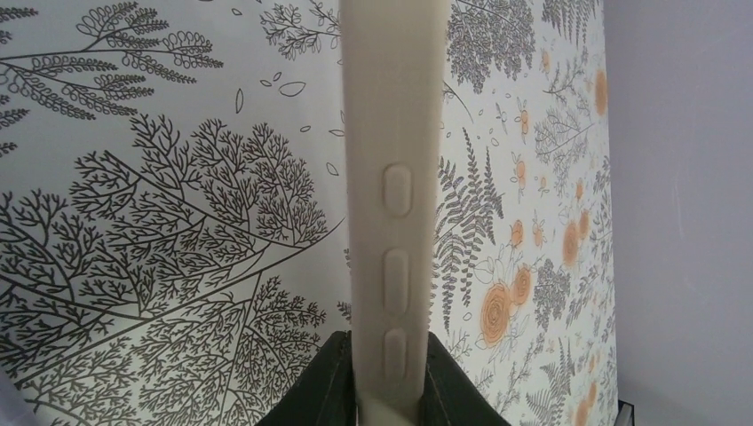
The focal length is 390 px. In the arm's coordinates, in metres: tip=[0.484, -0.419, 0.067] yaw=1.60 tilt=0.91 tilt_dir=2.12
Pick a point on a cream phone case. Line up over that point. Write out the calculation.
Cream phone case: pixel (391, 177)
Spot straight below the gripper: (273, 312)
Offset right in the image ≈ -0.032 m, ignoring height (the point only appears right of the landing spot because of the viewpoint)
Offset up in the image ≈ 0.040 m
Image right, in the arm's axes = (cos(yaw), sin(yaw)) = (cos(1.60), sin(1.60)) = (-0.029, 1.000)
Image up, in the arm's axes = (-sin(yaw), cos(yaw)) = (-1.000, -0.029)
Move = offset right × image right + offset up × image up = -0.032 × (-0.029, 1.000) + 0.040 × (-1.000, -0.029) = (-0.039, -0.033) m
Target = tip + move = (0.484, -0.419) + (-0.039, -0.033) = (0.445, -0.452) m
Distance to move = √((-0.039)² + (-0.033)²) = 0.051 m
Lined up to begin with (within 0.02 m)? 0.051 ≥ 0.02, so no
